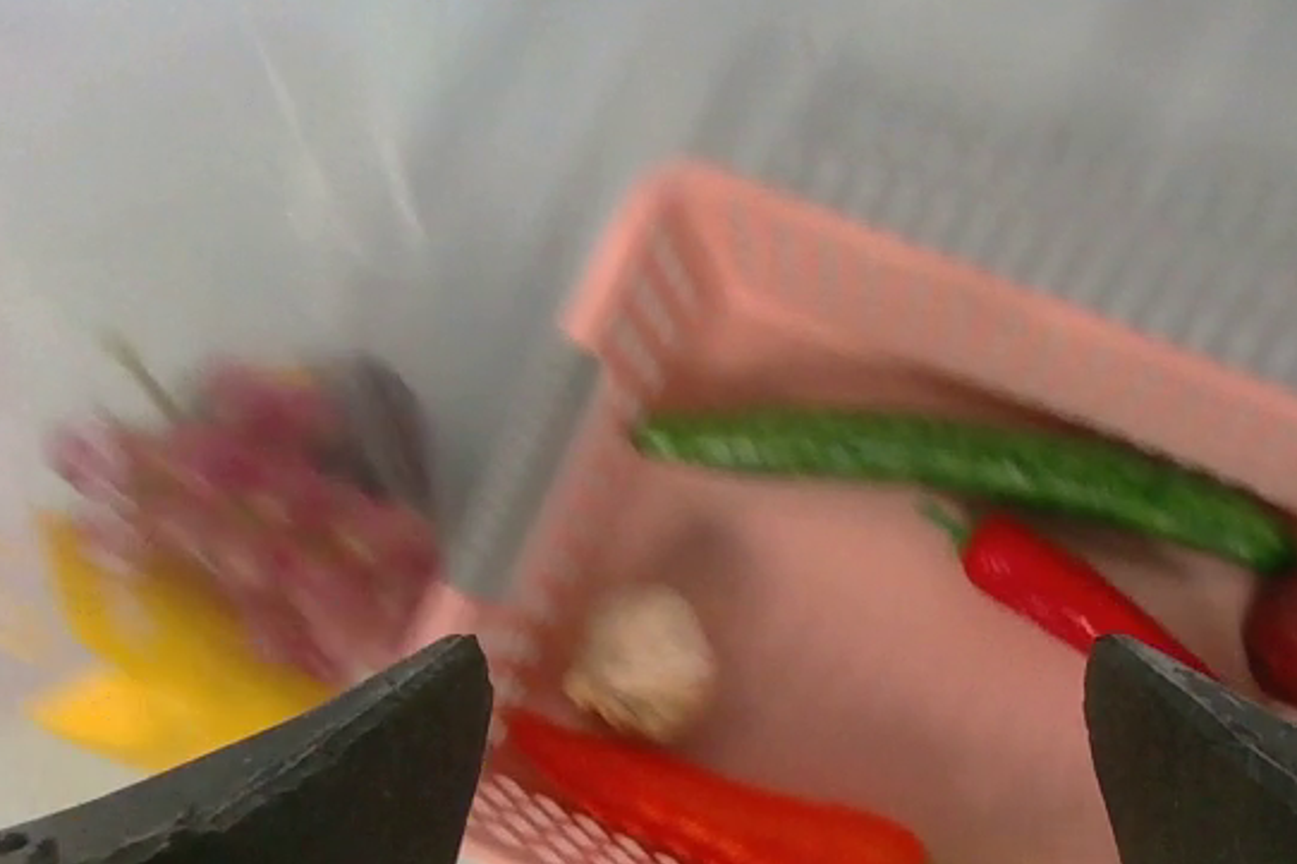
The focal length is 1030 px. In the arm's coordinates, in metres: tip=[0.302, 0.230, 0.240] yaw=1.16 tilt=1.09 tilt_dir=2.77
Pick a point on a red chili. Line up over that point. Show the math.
Red chili: at (1023, 570)
Going straight down, the gripper lands at: (836, 708)
Offset right in the picture ≈ 0.063 m
Offset up in the picture ≈ 0.044 m
Picture right, in the arm's axes = (cos(yaw), sin(yaw)) = (cos(1.16), sin(1.16)) = (0.399, 0.917)
Picture up, in the arm's axes = (-sin(yaw), cos(yaw)) = (-0.917, 0.399)
Move = offset right * picture right + offset up * picture up = 0.063 * (0.399, 0.917) + 0.044 * (-0.917, 0.399) = (-0.015, 0.075) m
Goal = tip + move = (0.302, 0.230) + (-0.015, 0.075) = (0.287, 0.305) m
Distance to move = sqrt((-0.015)^2 + 0.075^2) = 0.076 m
Lined up to begin with (within 0.02 m)? 0.076 >= 0.02, so no
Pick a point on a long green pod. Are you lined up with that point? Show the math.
Long green pod: at (1094, 479)
Going straight down, the gripper lands at: (836, 708)
Offset right in the picture ≈ 0.088 m
Offset up in the picture ≈ 0.074 m
Picture right, in the arm's axes = (cos(yaw), sin(yaw)) = (cos(1.16), sin(1.16)) = (0.399, 0.917)
Picture up, in the arm's axes = (-sin(yaw), cos(yaw)) = (-0.917, 0.399)
Move = offset right * picture right + offset up * picture up = 0.088 * (0.399, 0.917) + 0.074 * (-0.917, 0.399) = (-0.033, 0.110) m
Goal = tip + move = (0.302, 0.230) + (-0.033, 0.110) = (0.269, 0.340) m
Distance to move = sqrt((-0.033)^2 + 0.110^2) = 0.115 m
Lined up (within 0.02 m)? 0.115 >= 0.02, so no
